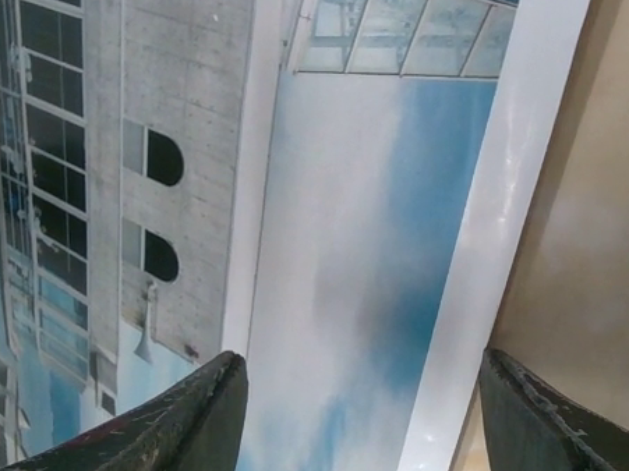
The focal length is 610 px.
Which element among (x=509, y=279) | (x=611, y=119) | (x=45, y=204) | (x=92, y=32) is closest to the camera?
(x=611, y=119)

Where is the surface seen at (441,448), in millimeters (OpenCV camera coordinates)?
(35, 58, 159)

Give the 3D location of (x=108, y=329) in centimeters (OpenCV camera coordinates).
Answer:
(-8.0, 3.7, 24.3)

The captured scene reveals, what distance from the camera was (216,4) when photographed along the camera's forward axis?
0.173m

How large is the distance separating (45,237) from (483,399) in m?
0.192

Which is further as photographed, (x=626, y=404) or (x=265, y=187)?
(x=265, y=187)

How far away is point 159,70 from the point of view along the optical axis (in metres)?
0.191

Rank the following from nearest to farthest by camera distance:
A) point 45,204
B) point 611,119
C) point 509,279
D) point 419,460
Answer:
point 611,119
point 509,279
point 419,460
point 45,204

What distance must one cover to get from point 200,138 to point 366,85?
0.061 meters

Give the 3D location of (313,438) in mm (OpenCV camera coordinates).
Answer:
(0, 64, 188)

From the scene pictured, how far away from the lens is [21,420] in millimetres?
312

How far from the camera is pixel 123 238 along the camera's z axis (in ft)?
0.730

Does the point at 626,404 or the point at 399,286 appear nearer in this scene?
the point at 626,404

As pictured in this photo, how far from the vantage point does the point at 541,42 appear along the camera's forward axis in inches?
4.79

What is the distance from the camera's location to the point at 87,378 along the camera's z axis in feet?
0.862

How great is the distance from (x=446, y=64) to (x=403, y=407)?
9.1 cm

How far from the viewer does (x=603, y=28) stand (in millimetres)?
115

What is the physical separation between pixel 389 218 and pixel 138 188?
0.097 m

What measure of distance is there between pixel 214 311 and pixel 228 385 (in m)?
0.077

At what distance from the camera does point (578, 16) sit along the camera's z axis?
0.381 ft

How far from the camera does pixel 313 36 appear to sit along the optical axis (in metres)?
0.156

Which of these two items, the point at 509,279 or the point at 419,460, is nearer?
the point at 509,279

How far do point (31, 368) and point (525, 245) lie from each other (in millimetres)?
247
